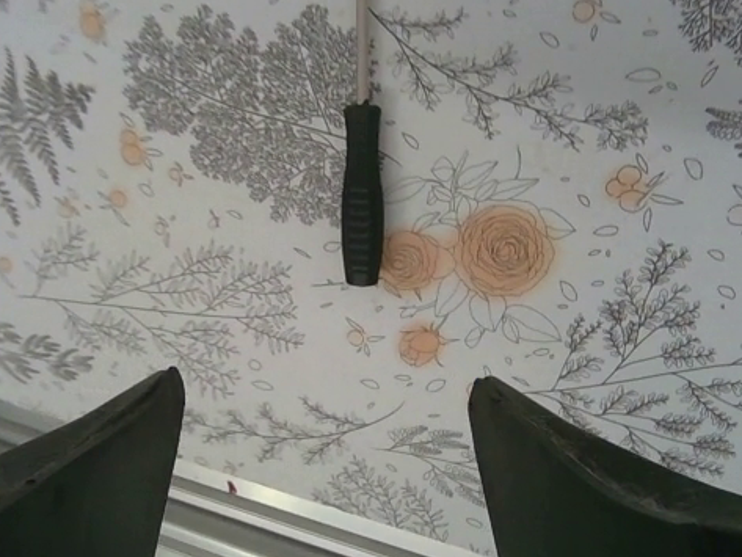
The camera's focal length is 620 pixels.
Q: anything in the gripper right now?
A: No, it's open and empty.
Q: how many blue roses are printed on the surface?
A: None, the roses are orange.
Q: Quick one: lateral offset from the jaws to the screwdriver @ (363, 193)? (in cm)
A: Right by 1.4cm.
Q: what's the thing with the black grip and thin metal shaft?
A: It's a screwdriver.
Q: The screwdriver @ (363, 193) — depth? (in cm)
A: 25.2cm.
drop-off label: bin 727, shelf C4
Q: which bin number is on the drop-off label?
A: The label says bin 727.
